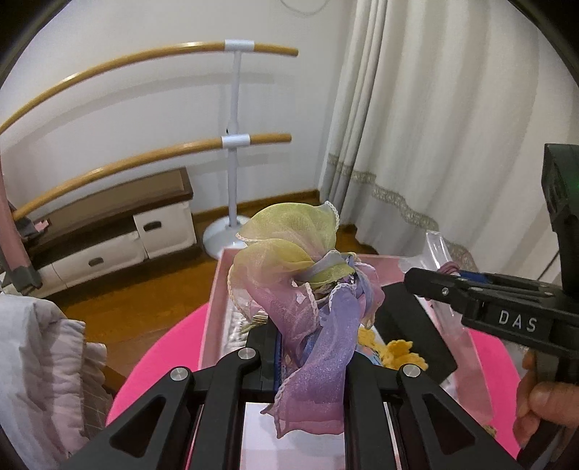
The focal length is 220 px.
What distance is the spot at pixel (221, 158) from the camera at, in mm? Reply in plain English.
About 1189 mm.
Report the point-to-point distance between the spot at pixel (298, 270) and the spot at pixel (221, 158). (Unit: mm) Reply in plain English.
It's about 1274 mm.
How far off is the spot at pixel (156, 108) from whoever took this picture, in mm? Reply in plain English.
Roughly 809 mm from the viewpoint.
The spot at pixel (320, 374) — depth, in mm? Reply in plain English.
70 mm.
